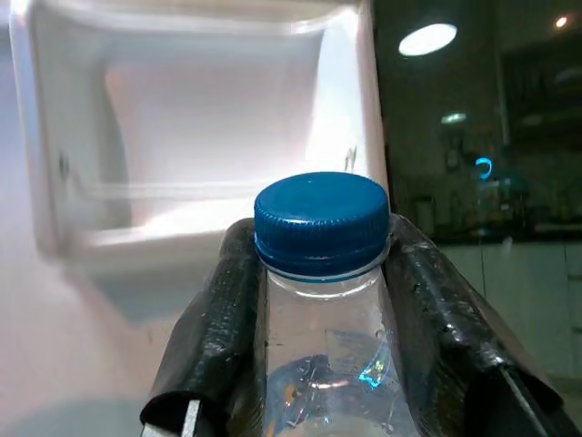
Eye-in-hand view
Which lies at a shorter distance from the camera: the point at (40, 208) or the point at (245, 118)? Reply in plain English.
The point at (40, 208), it seems.

The point at (79, 275) and the point at (299, 143): which is further from the camera? Reply in plain English.
The point at (299, 143) is further.

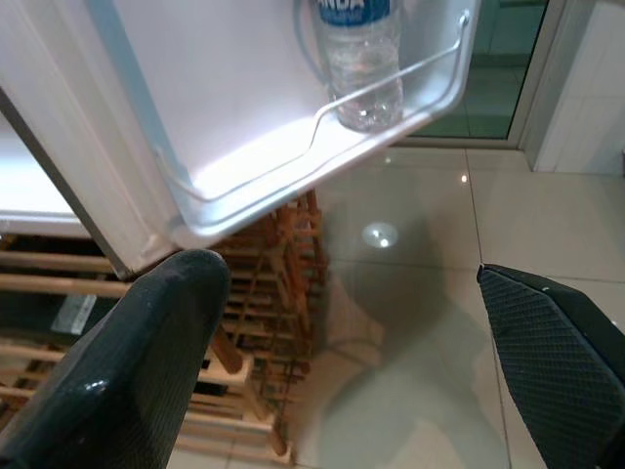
Which lies at a shorter distance from the camera: the point at (133, 186) or the point at (263, 150)? Reply in plain English.
The point at (133, 186), it seems.

The point at (220, 29) and the bottom door rack at (322, 155): which is further from the camera? Reply in plain English.
The bottom door rack at (322, 155) is further.

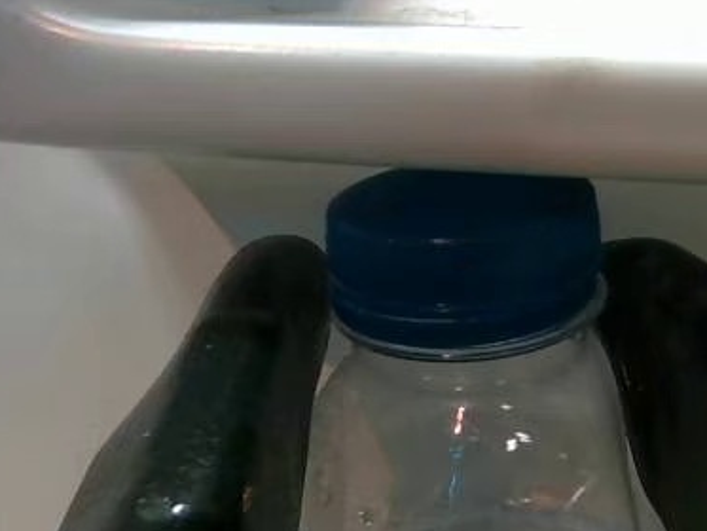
Which lies at a shorter distance from the camera: the point at (156, 205) or the point at (503, 245)? Reply in plain English.
The point at (503, 245), it seems.

The point at (124, 135) and the point at (362, 188): which is further from the camera? Reply in plain English.
The point at (362, 188) is further.

